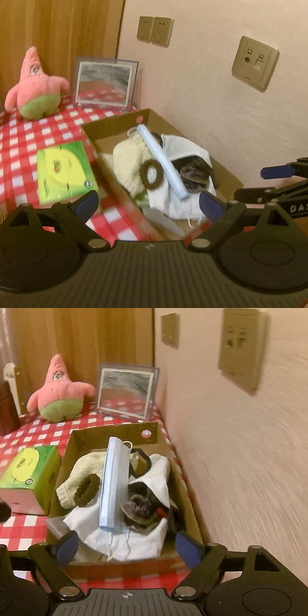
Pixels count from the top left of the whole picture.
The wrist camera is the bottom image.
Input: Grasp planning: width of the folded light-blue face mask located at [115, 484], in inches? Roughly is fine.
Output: 2 inches or so.
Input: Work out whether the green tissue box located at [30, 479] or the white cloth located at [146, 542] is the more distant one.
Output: The green tissue box is farther.
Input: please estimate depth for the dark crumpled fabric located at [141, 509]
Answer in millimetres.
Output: The depth is 279 millimetres.
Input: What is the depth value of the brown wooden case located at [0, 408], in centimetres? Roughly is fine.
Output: The depth is 58 centimetres.
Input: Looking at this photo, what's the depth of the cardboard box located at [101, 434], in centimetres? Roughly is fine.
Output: 48 centimetres, roughly.
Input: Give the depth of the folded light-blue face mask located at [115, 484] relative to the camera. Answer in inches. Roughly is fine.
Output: Its depth is about 12 inches.
